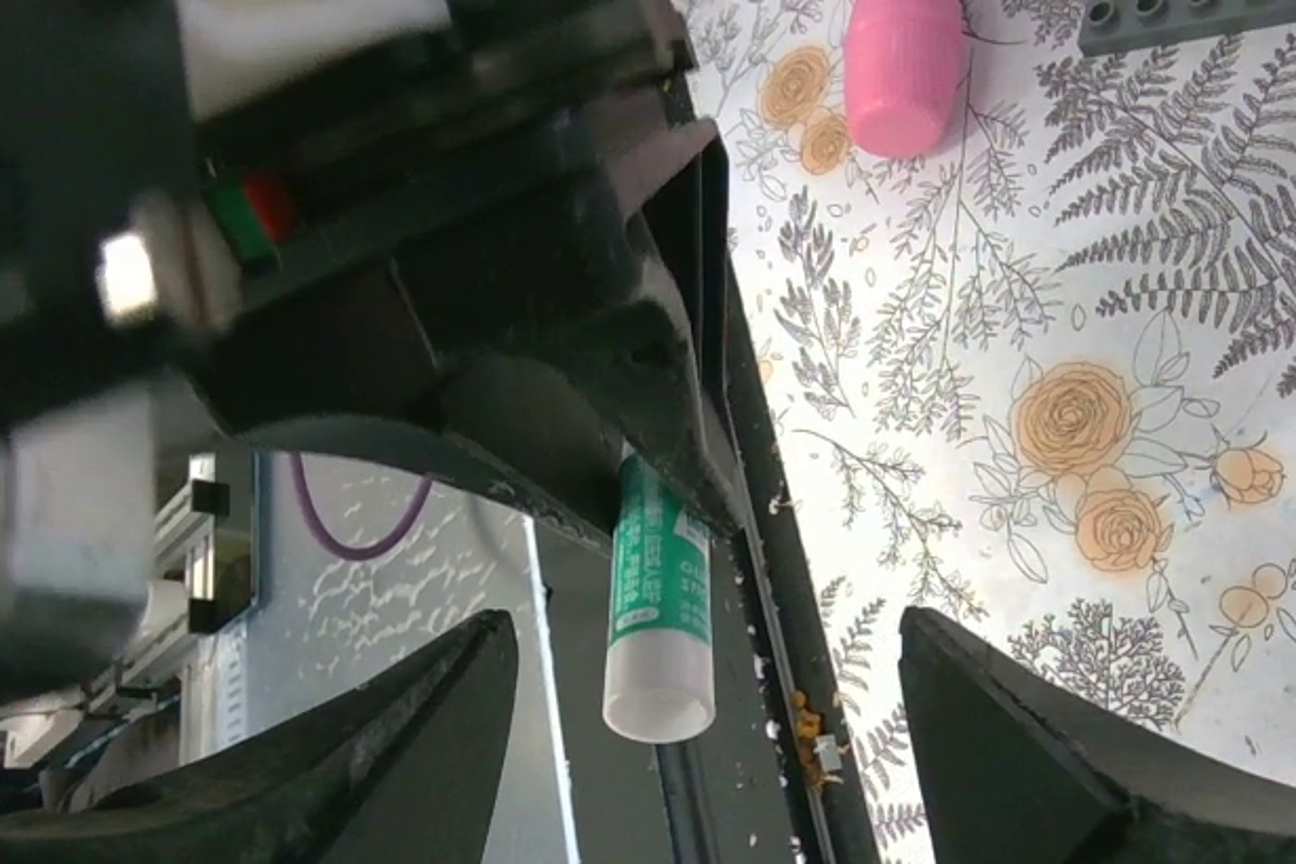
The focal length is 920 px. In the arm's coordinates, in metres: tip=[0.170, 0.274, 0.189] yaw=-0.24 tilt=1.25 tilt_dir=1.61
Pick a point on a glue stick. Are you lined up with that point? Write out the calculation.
Glue stick: at (660, 622)
Going straight down, the gripper lands at: (1094, 691)
Gap right in the image ≈ -0.016 m
Gap up in the image ≈ 0.003 m
Image right, in the arm's axes = (cos(yaw), sin(yaw)) = (cos(-0.24), sin(-0.24)) = (0.971, -0.238)
Image up, in the arm's axes = (-sin(yaw), cos(yaw)) = (0.238, 0.971)
Move = gap right * image right + gap up * image up = -0.016 * (0.971, -0.238) + 0.003 * (0.238, 0.971) = (-0.015, 0.007) m
Goal = tip + move = (0.170, 0.274) + (-0.015, 0.007) = (0.155, 0.281) m
Length of the move = sqrt((-0.015)^2 + 0.007^2) = 0.017 m
Lined up (within 0.02 m)? 0.017 < 0.02, so yes
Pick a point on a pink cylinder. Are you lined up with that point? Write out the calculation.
Pink cylinder: at (902, 41)
Going straight down, the gripper lands at: (1094, 691)
Gap right in the image ≈ -0.026 m
Gap up in the image ≈ 0.232 m
Image right, in the arm's axes = (cos(yaw), sin(yaw)) = (cos(-0.24), sin(-0.24)) = (0.971, -0.238)
Image up, in the arm's axes = (-sin(yaw), cos(yaw)) = (0.238, 0.971)
Move = gap right * image right + gap up * image up = -0.026 * (0.971, -0.238) + 0.232 * (0.238, 0.971) = (0.030, 0.231) m
Goal = tip + move = (0.170, 0.274) + (0.030, 0.231) = (0.200, 0.505) m
Length of the move = sqrt(0.030^2 + 0.231^2) = 0.233 m
Lined up (within 0.02 m)? 0.233 >= 0.02, so no
